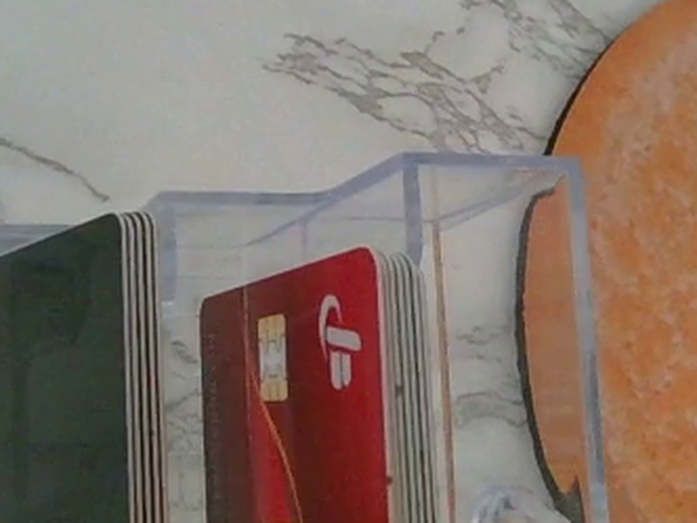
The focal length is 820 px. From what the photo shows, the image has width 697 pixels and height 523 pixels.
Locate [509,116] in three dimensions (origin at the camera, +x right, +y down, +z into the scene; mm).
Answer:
(42, -37, 213)

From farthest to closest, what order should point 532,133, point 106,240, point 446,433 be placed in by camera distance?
point 532,133
point 446,433
point 106,240

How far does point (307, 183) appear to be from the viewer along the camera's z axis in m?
0.193

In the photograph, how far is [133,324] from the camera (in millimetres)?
112

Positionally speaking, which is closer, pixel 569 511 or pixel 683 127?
pixel 569 511

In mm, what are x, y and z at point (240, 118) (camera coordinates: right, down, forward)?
(-24, -32, 191)

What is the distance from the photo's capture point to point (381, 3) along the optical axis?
0.207 m

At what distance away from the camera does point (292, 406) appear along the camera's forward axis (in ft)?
0.356

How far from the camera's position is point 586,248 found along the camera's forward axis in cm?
20.4

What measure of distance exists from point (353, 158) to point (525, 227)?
0.047 metres

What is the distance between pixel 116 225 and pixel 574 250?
12.5 cm

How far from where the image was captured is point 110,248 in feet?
0.384

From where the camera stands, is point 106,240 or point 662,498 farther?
point 662,498

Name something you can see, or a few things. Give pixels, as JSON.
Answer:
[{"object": "clear plastic case", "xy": [488, 343]}]

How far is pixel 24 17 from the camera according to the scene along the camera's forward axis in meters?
0.181

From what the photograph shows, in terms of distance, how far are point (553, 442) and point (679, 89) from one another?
4.16 inches

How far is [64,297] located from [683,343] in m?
0.157

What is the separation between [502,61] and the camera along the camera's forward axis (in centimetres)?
21.5
